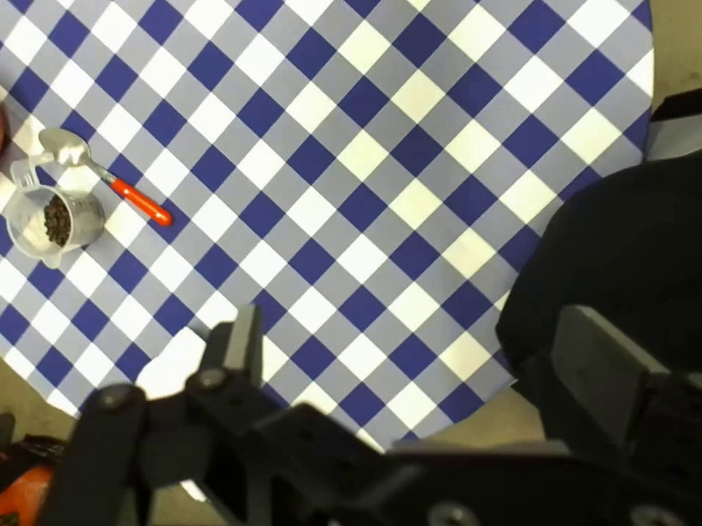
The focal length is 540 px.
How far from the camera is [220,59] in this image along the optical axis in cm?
60.7

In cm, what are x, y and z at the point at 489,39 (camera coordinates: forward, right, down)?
(57.9, 14.4, -23.6)

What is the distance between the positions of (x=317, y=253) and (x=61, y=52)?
0.40 m

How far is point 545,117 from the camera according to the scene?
58.4 centimetres

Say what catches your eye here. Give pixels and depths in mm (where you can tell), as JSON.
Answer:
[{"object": "measuring cup", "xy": [90, 220], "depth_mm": 605}, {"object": "red-handled spoon", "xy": [142, 201], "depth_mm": 630}, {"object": "hood", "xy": [635, 234]}]

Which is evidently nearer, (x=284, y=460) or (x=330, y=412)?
(x=284, y=460)

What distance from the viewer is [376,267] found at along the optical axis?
622 millimetres

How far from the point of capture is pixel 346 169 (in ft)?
2.00

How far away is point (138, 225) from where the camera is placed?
0.65m

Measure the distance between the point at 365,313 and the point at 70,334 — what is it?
38.9 cm

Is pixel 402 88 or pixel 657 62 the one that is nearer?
pixel 402 88

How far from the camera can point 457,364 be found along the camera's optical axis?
627 millimetres

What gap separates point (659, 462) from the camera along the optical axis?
9.1cm

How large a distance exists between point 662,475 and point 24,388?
174.5 cm

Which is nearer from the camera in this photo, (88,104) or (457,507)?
(457,507)

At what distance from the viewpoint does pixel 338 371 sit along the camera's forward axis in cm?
64.3

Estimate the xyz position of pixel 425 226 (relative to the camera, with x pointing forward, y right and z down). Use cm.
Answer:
(61.0, 8.2, -4.1)

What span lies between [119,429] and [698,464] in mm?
97
